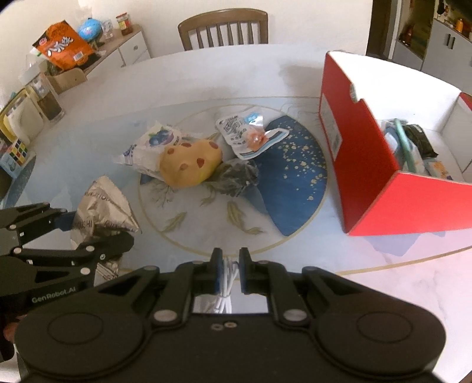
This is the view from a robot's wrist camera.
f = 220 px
A robot must accept the correct claim about distance to the camera. Which does it accept: the wooden chair at (224, 18) is nearer or the yellow plush toy at (188, 164) is nearer? -> The yellow plush toy is nearer.
Which fits the blank to make this false, farther from or closer to: 'the wooden chair at (224, 18) is ___ the camera than the yellow plush toy at (188, 164)'? -> Closer to.
To tow the dark packet at (236, 176) farther from the blueberry packet at (150, 144), which way should the robot drag it, left or right? -> Right.
Assuming x increases rightward, does the blueberry packet at (150, 144) have a larger x-coordinate than the image's centre pixel? -> No.
